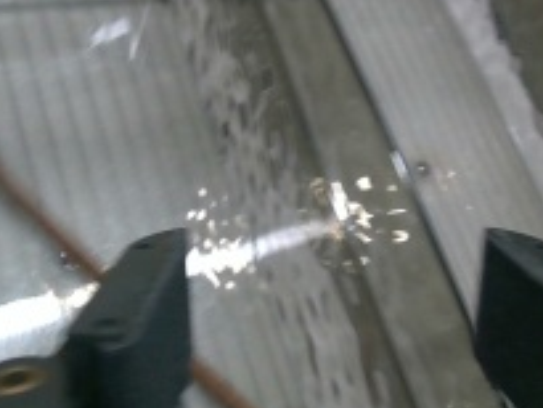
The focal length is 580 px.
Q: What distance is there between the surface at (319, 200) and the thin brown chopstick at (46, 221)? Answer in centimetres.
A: 10.7 cm
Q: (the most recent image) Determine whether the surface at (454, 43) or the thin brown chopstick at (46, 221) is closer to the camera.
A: the thin brown chopstick at (46, 221)
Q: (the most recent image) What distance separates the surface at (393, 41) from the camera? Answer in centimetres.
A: 32.8 cm
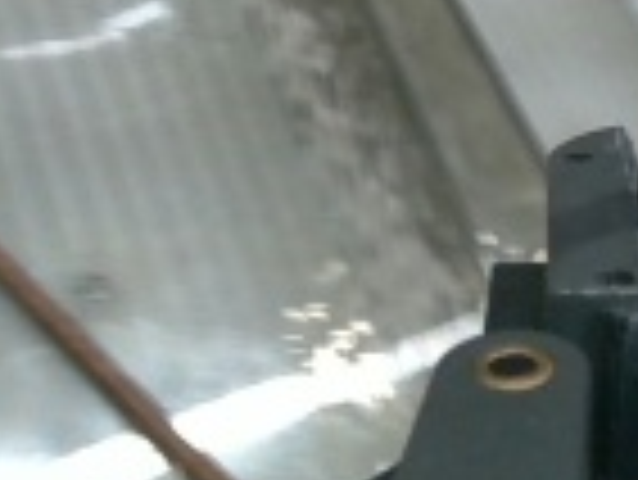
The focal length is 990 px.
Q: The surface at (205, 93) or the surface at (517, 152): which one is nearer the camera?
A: the surface at (517, 152)
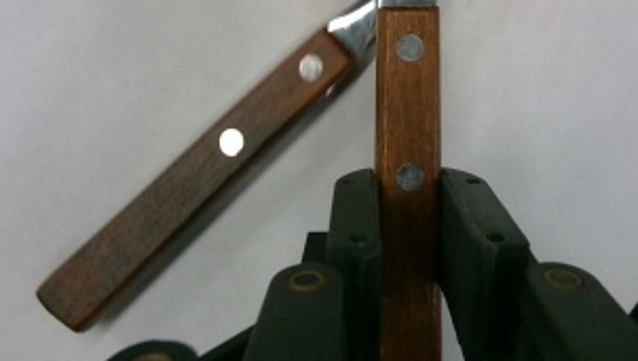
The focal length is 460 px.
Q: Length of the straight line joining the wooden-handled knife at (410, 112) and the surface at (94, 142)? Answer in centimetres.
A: 8.7 cm
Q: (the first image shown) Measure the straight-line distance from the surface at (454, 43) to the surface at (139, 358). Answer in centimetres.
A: 32.3 cm
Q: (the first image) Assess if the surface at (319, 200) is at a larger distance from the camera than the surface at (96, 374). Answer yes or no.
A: yes
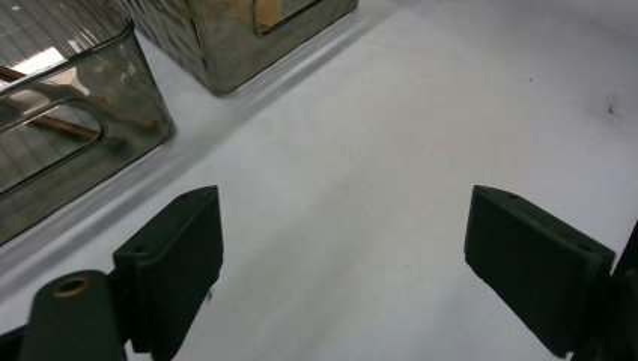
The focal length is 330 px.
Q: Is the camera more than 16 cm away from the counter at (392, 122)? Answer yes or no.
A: yes
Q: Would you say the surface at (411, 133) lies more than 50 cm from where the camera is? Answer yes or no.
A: no
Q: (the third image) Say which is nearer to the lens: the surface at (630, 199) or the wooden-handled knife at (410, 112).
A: the wooden-handled knife at (410, 112)
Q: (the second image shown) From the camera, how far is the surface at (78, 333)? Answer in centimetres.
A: 29.1 cm
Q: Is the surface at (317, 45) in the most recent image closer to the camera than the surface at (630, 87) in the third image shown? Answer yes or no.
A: no
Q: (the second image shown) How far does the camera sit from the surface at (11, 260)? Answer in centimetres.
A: 29.6 cm
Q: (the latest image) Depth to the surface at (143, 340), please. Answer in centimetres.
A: 6.4 cm
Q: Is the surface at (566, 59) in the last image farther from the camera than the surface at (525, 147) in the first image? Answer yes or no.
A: no
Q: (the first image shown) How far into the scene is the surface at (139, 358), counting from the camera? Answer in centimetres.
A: 7.0 cm
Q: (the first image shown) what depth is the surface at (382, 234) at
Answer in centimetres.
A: 21.5 cm
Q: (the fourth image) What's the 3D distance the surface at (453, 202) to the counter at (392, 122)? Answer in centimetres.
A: 6.6 cm
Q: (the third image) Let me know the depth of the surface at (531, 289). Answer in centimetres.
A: 6.3 cm
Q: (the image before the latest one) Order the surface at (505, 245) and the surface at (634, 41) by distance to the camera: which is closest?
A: the surface at (505, 245)
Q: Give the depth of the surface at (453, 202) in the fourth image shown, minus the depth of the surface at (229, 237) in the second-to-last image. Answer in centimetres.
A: 7.3 cm
